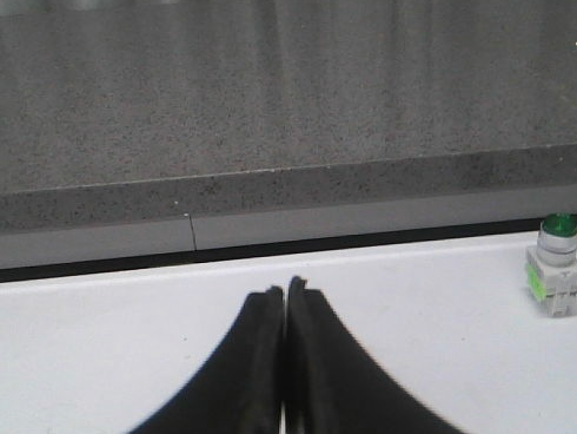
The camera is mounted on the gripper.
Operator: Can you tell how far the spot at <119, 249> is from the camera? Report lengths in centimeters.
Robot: 54.3
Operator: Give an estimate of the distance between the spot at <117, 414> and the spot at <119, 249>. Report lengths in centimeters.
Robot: 17.4
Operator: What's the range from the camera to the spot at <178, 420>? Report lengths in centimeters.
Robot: 7.3
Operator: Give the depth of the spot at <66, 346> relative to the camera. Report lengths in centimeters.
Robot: 47.2
